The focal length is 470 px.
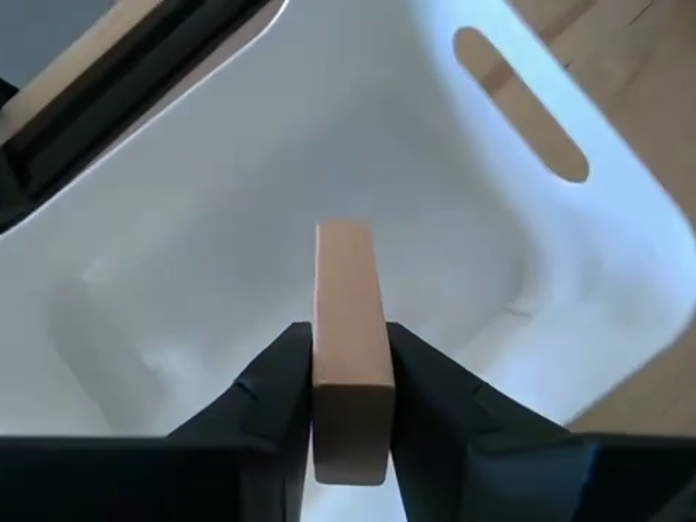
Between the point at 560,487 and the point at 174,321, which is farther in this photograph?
the point at 174,321

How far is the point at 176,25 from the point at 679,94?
0.211 m

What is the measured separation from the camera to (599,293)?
0.505 feet

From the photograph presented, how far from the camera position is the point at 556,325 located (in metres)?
0.164

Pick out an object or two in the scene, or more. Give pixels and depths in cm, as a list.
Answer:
- tan wooden bar (345,313): 9.6 cm

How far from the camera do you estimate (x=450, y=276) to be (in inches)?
7.81

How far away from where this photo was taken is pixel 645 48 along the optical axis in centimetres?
20.9

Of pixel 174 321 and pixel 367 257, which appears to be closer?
pixel 367 257

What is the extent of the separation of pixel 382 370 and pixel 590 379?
0.226 feet

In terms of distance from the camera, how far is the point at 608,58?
0.208 m

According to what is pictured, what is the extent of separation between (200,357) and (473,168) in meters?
0.135

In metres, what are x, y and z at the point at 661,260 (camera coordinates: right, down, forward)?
(0.081, 0.000, 0.129)

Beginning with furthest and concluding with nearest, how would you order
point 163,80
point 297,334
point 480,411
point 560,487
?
point 163,80 > point 297,334 > point 480,411 > point 560,487

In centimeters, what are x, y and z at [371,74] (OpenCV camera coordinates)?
(0.9, -7.6, 19.2)

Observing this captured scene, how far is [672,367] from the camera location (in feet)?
0.666

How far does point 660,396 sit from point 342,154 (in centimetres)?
16.4

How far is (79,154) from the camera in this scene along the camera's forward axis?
183mm

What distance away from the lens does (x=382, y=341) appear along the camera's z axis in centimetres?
9.0
